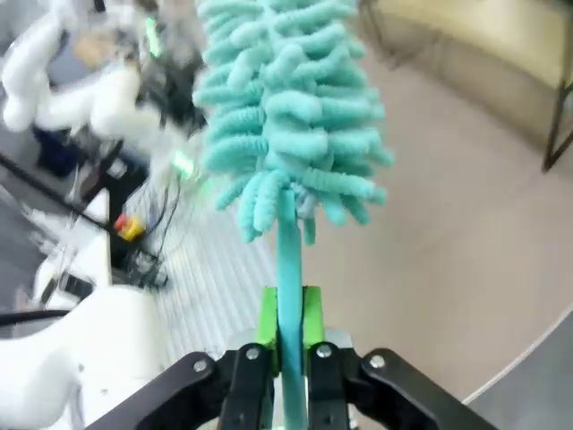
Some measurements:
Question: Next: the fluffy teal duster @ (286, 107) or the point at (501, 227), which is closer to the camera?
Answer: fluffy teal duster @ (286, 107)

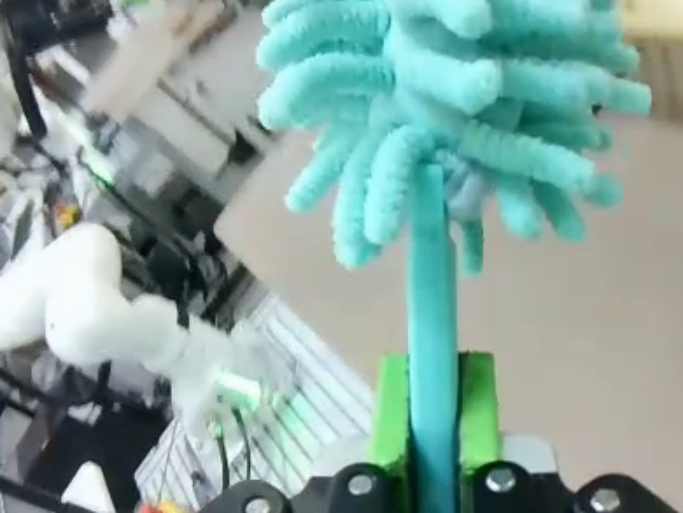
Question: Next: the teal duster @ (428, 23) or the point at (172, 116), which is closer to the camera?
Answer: teal duster @ (428, 23)

